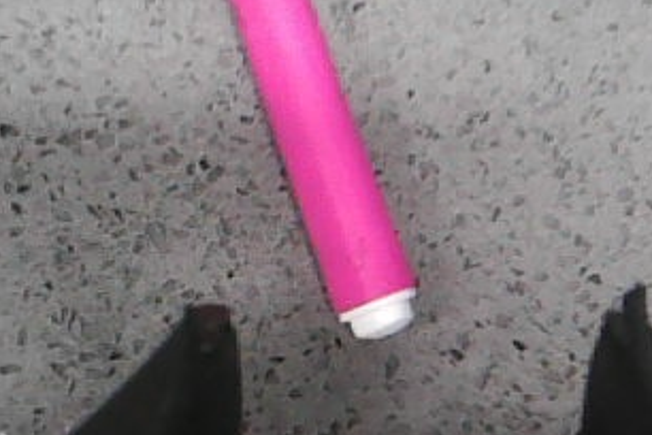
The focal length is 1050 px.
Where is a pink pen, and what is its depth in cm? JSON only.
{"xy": [367, 271], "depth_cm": 19.3}
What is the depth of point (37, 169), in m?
0.197
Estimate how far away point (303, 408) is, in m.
0.197
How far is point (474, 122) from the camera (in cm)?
22.5
